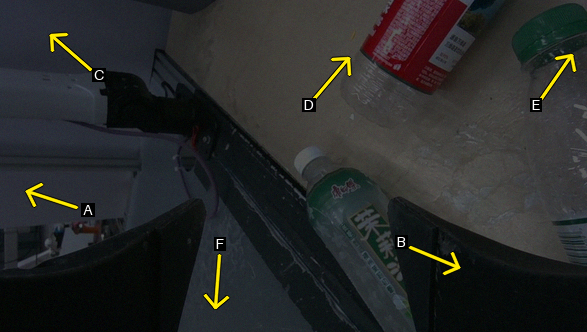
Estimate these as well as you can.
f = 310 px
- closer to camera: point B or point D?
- Point B.
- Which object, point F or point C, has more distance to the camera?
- Point C.
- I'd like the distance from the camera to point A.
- Approx. 86 centimeters.
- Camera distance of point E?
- Approx. 15 centimeters.
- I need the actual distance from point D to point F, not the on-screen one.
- Approx. 43 centimeters.
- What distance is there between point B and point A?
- Approx. 110 centimeters.
